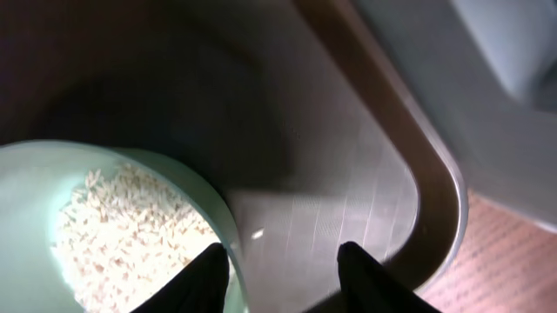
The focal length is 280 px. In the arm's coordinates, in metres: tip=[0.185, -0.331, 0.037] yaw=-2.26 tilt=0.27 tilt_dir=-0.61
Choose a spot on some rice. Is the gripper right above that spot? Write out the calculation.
Rice: at (134, 233)
Going straight down, the gripper lands at: (280, 209)
Gap right in the picture ≈ -0.072 m
Gap up in the picture ≈ -0.012 m
Picture right, in the arm's axes = (cos(yaw), sin(yaw)) = (cos(-2.26), sin(-2.26)) = (-0.636, -0.772)
Picture up, in the arm's axes = (-sin(yaw), cos(yaw)) = (0.772, -0.636)
Move = gap right · picture right + gap up · picture up = -0.072 · (-0.636, -0.772) + (-0.012) · (0.772, -0.636) = (0.037, 0.063) m
Goal = tip + move = (0.185, -0.331) + (0.037, 0.063) = (0.222, -0.268) m
Length of the move = √(0.037² + 0.063²) = 0.073 m
Lined up (within 0.02 m)? 0.073 ≥ 0.02, so no
